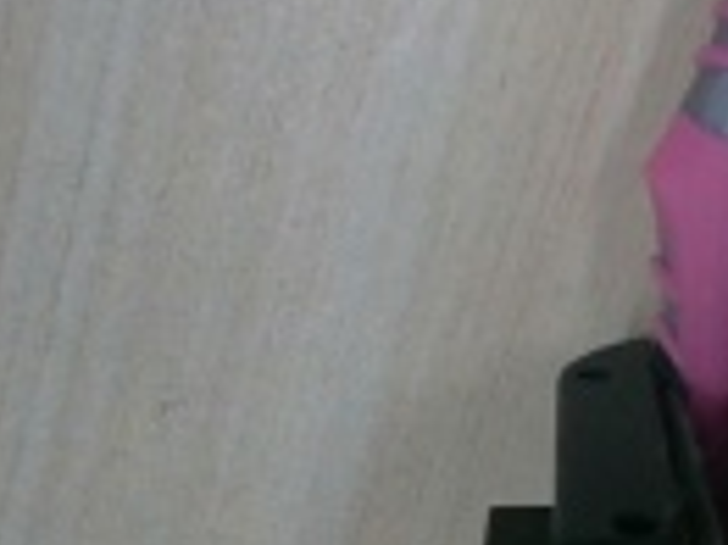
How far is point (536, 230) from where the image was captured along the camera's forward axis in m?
0.11

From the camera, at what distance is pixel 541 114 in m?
0.10

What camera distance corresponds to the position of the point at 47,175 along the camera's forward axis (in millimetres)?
117

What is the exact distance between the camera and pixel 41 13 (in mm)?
114

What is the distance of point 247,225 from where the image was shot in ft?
0.37

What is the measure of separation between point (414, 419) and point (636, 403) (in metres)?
0.03

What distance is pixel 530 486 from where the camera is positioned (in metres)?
0.11

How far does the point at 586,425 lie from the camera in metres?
0.08

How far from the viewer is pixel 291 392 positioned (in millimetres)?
115

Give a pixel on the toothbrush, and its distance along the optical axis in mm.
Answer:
(714, 214), 86 mm

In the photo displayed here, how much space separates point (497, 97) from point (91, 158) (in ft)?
0.12

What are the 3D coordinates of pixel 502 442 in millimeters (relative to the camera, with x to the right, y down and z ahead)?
(13, 16, 111)

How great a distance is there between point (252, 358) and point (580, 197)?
34 millimetres

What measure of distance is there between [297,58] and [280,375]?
1.12 inches

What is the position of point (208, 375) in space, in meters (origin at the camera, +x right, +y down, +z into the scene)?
(-0.014, 0.010, 0.116)
